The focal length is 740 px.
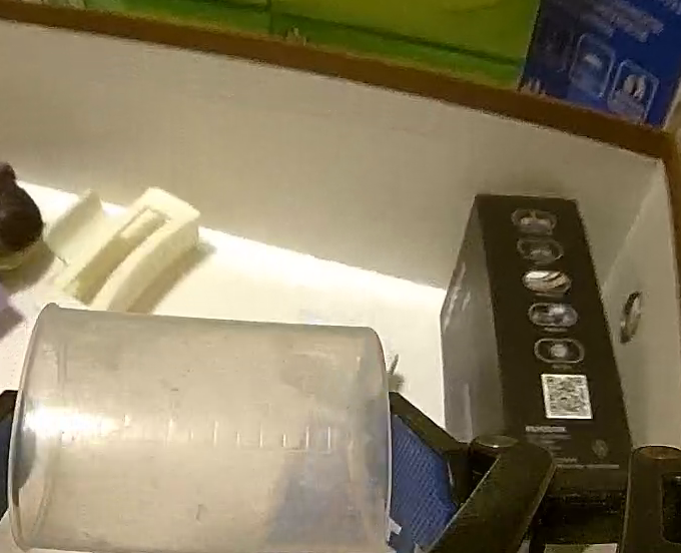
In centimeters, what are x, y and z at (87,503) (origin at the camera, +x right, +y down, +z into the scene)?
(-3.9, 3.7, 11.0)

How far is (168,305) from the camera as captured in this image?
0.320 metres

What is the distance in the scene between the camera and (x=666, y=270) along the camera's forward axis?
237 millimetres

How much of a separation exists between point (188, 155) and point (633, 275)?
194mm

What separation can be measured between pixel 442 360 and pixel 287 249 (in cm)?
9.0

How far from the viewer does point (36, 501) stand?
4.24 inches

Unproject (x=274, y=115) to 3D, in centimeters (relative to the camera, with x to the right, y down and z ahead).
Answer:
(-2.6, -6.5, 29.4)

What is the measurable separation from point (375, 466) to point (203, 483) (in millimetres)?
28

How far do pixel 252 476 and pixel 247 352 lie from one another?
2.1cm

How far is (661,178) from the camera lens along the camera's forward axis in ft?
0.849

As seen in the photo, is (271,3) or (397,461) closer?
(397,461)

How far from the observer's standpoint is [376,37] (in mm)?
346

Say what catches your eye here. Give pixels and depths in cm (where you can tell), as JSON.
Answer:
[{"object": "clear plastic cup", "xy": [197, 434]}, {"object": "black carton", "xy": [539, 326], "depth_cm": 24.0}]

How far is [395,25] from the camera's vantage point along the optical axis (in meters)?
0.340

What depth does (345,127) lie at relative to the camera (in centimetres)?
29.1

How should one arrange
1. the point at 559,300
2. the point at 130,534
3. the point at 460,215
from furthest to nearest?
the point at 460,215 → the point at 559,300 → the point at 130,534

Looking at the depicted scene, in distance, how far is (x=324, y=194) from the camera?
1.043 feet

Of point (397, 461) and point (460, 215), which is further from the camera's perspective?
point (460, 215)
